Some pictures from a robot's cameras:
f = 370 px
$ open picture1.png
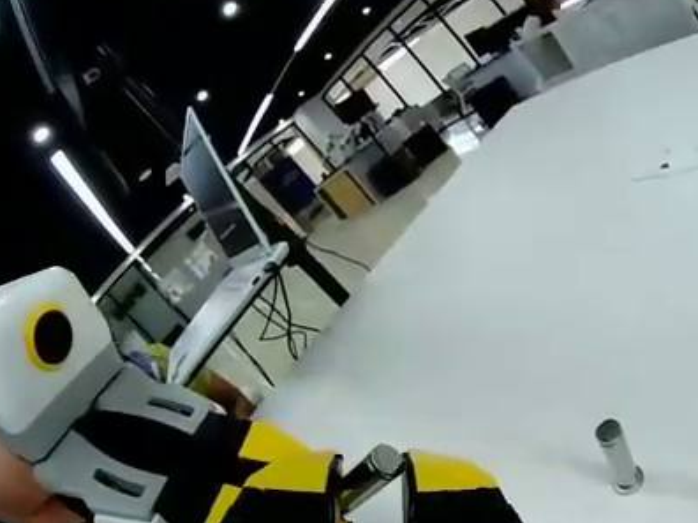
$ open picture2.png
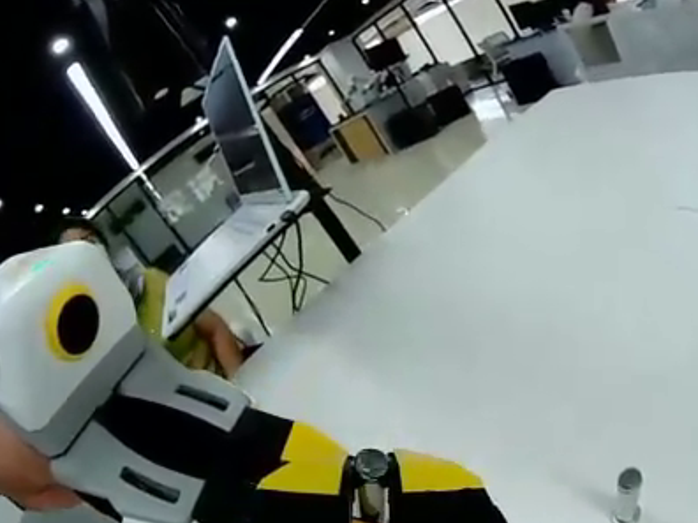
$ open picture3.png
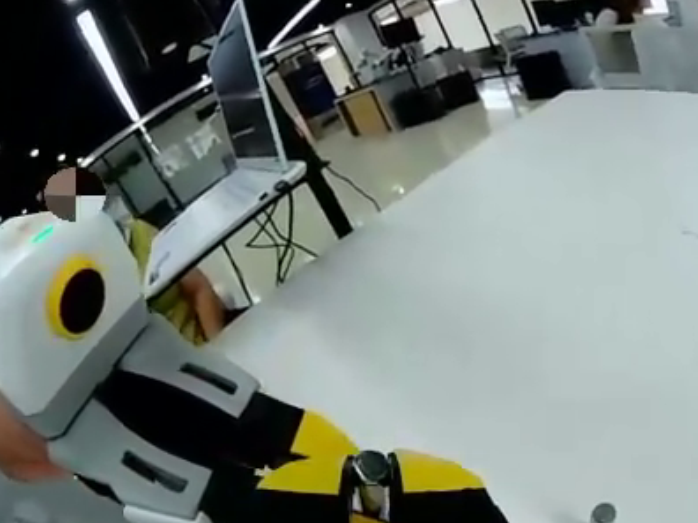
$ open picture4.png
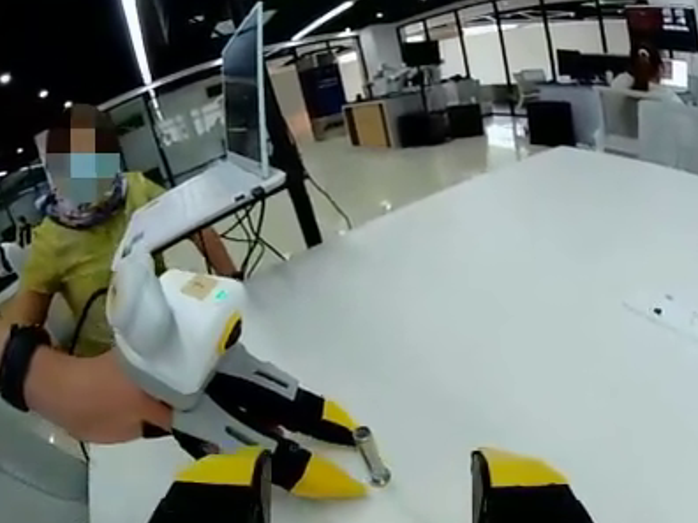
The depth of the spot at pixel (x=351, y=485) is 21.5 cm.
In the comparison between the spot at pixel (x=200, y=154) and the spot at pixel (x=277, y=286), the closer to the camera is the spot at pixel (x=277, y=286).
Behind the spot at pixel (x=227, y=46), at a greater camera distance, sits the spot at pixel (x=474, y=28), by 431.5 cm.
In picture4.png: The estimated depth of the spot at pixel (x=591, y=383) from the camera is 25.2 cm.
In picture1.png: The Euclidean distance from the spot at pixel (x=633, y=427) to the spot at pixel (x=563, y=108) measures 72.0 cm.
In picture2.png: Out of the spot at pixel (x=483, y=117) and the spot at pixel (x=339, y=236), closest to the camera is the spot at pixel (x=339, y=236).
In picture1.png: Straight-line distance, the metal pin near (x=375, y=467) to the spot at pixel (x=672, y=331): 20.4 cm.
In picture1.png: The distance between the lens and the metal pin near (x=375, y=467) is 10.5 cm.
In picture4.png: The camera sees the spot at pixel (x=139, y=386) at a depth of 19.1 cm.
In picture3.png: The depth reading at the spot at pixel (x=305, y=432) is 13.0 cm.
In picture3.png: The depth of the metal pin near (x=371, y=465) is 10.1 cm.
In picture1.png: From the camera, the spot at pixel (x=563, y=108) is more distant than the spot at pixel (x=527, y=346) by 38.9 cm.
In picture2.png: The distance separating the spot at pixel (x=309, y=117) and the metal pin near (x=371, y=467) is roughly 611.5 cm.
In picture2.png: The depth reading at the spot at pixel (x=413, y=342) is 36.3 cm.
